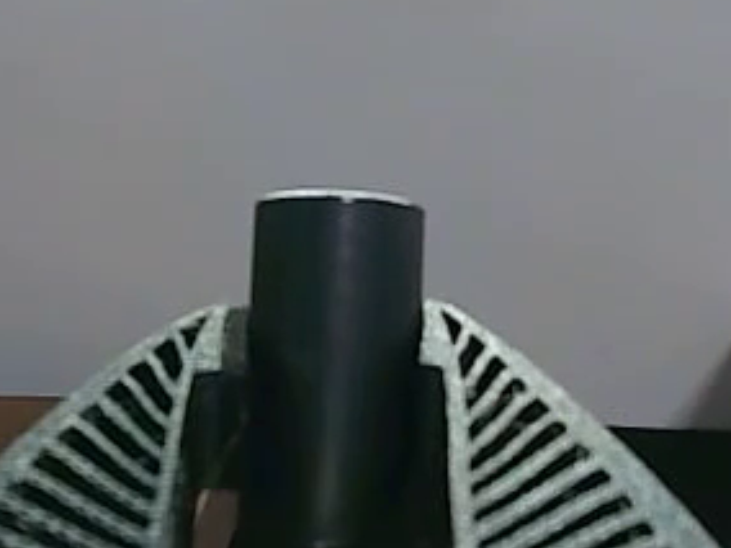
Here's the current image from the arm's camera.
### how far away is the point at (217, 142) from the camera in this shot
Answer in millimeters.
Around 509 mm

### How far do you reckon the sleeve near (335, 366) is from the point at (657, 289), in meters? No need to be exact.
Around 0.40 m

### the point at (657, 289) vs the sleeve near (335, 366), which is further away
The point at (657, 289)

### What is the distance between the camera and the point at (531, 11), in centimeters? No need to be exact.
Around 47 cm

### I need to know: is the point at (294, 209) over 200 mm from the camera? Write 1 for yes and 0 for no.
0

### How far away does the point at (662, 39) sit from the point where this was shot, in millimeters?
Around 463 mm

